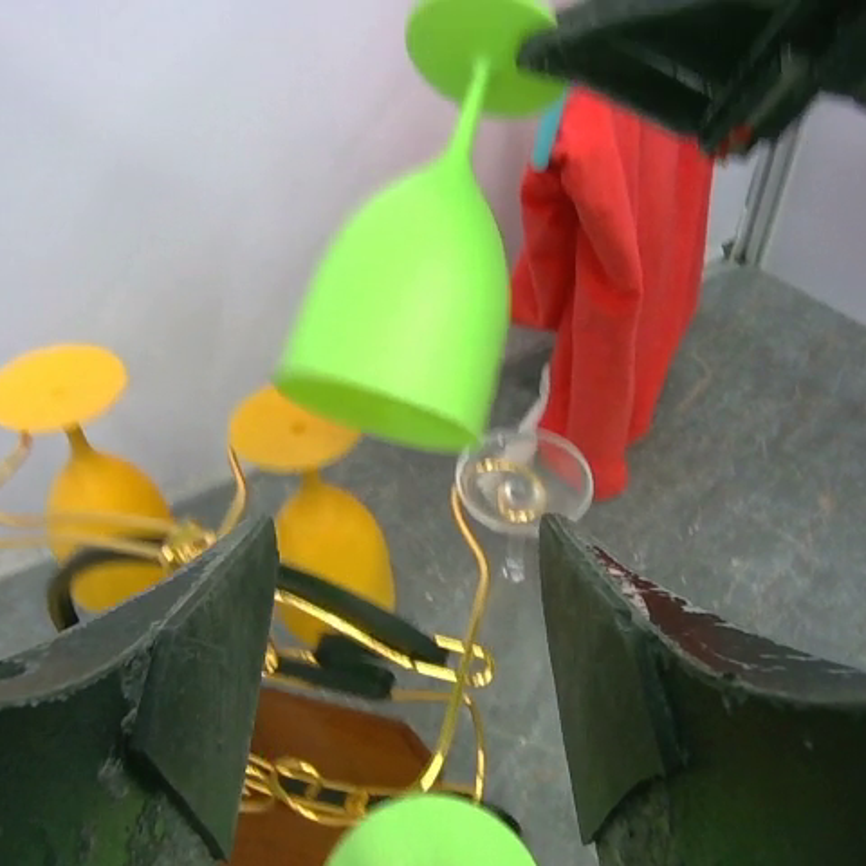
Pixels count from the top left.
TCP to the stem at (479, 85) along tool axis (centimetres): 22
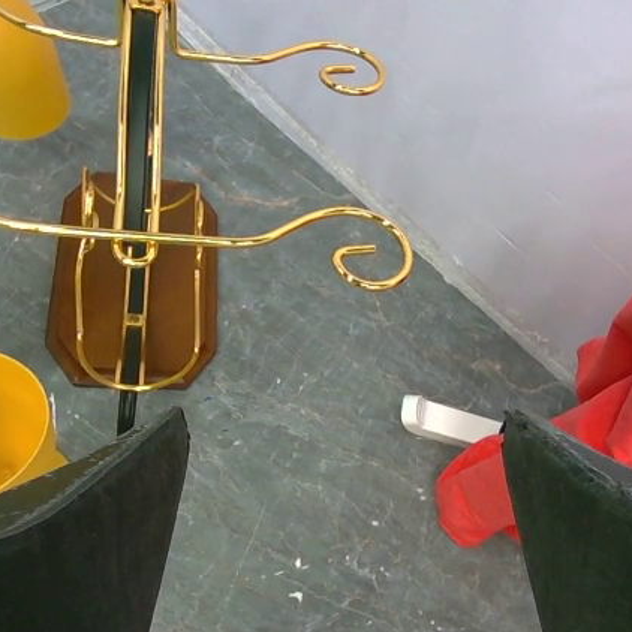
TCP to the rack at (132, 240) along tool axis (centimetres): 11
